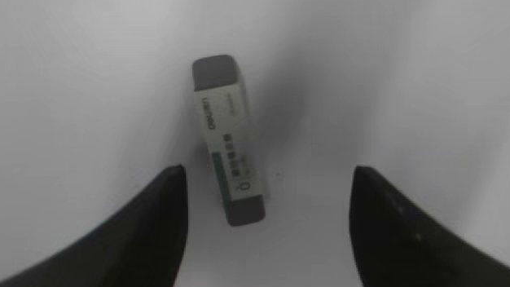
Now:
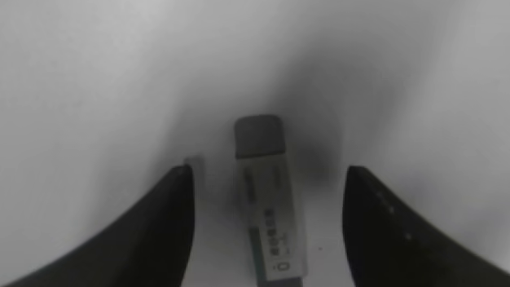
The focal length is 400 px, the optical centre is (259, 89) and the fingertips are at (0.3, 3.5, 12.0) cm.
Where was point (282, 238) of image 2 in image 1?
[241, 160]
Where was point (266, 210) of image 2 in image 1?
[225, 135]
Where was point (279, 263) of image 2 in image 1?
[241, 184]
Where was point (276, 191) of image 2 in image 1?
[232, 117]
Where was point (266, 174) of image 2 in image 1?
[222, 103]
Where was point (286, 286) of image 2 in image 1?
[249, 206]
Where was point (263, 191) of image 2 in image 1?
[221, 117]
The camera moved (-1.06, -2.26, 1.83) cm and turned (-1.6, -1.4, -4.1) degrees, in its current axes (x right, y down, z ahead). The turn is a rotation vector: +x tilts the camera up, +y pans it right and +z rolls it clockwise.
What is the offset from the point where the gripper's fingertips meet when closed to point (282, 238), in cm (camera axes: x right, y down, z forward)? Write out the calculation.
Same point in image 1: (241, 160)
Lens distortion: small
Corrected for the turn = (241, 160) rotated by (1.6, 1.4, 4.1) degrees = (246, 147)
Disparity in y = 147 − 238 = -91 px
Pixels from centre = 147 − 89 = 58 px
Depth = (focal length × move down − pixels from centre × move ahead) ÷ disparity = (400 × (-2.26) − 58 × 1.83) ÷ (-91) = (-904 − 106.14) ÷ (-91) = -1010.14 ÷ (-91) = 11.1 cm
Right of the camera = (x − centre x) × depth ÷ focal length = (282 − 259) × 11.1 ÷ 400 = 0.6 cm
Down from the camera = (y − centre y) × depth ÷ focal length = (238 − 89) × 11.1 ÷ 400 = 4.1 cm
From the fingertips = (right, down, depth) − fingertips = (0.6, 4.1, 11.1) − (0.3, 3.5, 12.0) = (0.3, 0.6, -0.9) cm
Is that point where the fingertips would close? yes
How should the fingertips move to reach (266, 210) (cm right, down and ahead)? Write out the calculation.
Same point in image 1: (225, 135)
Lens distortion: small
Corrected for the turn = (225, 135) rotated by (1.6, 1.4, 4.1) degrees = (232, 121)
Disparity in y = 121 − 210 = -89 px
Pixels from centre = 121 − 89 = 32 px
Depth = (focal length × move down − pixels from centre × move ahead) ÷ disparity = (400 × (-2.26) − 32 × 1.83) ÷ (-89) = (-904 − 58.56) ÷ (-89) = -962.56 ÷ (-89) = 10.8 cm
Right of the camera = (x − centre x) × depth ÷ focal length = (266 − 259) × 10.8 ÷ 400 = 0.2 cm
Down from the camera = (y − centre y) × depth ÷ focal length = (210 − 89) × 10.8 ÷ 400 = 3.3 cm
From the fingertips = (right, down, depth) − fingertips = (0.2, 3.3, 10.8) − (0.3, 3.5, 12.0) = (-0.1, -0.2, -1.2) cm
Is that point where the fingertips would close? yes
